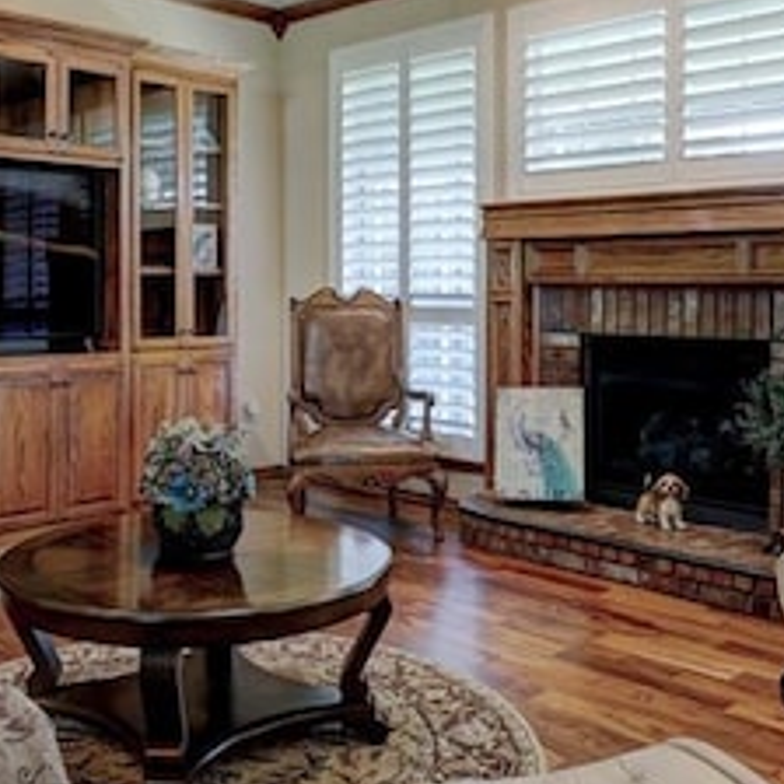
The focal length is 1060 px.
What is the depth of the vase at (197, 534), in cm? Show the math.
Opposite edges: (152, 526), (244, 526)
Actual span ~ 24.4 cm
Span in pixels = 244 - 152 = 92 px
Depth = focal length * actual span / span in pixels = 1060 * 24.4 / 92 = 281.1 cm
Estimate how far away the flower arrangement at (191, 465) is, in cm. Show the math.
Opposite edges: (140, 473), (254, 473)
Actual span ~ 30.4 cm
Span in pixels = 254 - 140 = 114 px
Depth = focal length * actual span / span in pixels = 1060 * 30.4 / 114 = 282.7 cm
